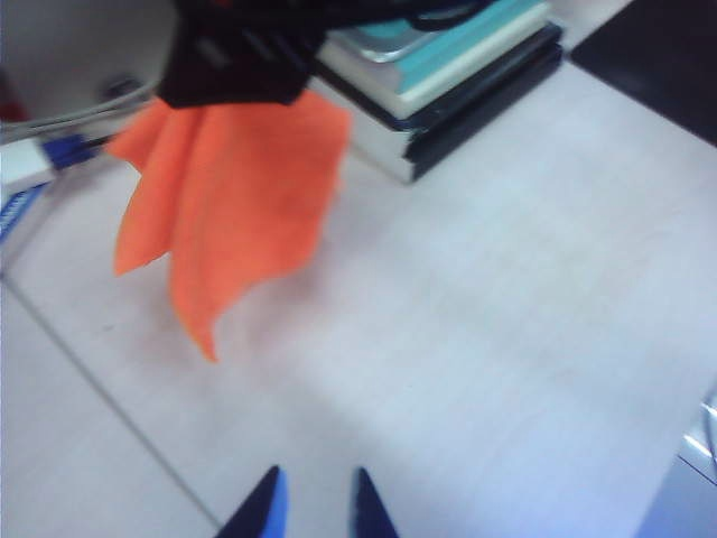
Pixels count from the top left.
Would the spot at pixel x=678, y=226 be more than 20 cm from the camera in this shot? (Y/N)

Y.

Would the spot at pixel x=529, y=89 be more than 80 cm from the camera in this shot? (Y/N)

N.

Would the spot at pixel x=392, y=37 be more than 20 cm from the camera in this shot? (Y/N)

Y.

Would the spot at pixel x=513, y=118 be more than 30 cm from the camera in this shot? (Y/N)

Y.

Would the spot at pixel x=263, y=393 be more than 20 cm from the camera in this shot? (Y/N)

Y.

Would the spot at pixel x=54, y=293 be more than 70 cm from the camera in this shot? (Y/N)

N.

